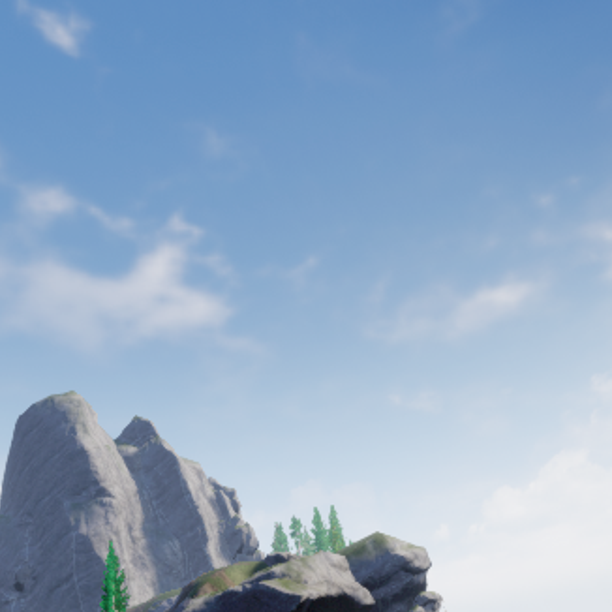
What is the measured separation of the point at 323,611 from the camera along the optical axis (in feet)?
252

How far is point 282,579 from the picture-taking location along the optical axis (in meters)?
75.9

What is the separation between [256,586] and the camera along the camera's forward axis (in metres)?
71.9

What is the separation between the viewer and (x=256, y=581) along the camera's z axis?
77.5m

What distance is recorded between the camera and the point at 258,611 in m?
69.8

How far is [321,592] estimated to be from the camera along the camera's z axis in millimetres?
74462

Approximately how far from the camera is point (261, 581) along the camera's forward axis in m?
77.2
